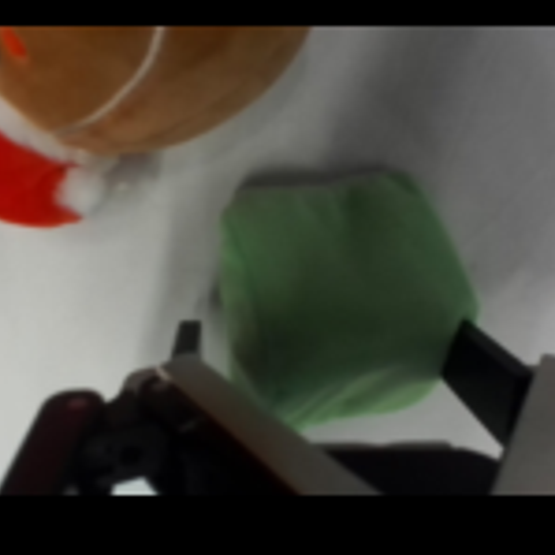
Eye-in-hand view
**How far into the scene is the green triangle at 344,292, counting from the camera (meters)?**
About 0.138m.

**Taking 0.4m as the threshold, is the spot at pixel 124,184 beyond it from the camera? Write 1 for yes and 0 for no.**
0

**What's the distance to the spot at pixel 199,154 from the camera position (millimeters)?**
About 164mm.

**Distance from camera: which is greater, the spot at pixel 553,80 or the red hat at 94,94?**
The spot at pixel 553,80.

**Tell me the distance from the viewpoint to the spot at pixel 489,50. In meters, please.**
About 0.161m.

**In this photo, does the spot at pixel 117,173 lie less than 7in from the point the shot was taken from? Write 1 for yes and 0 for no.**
1

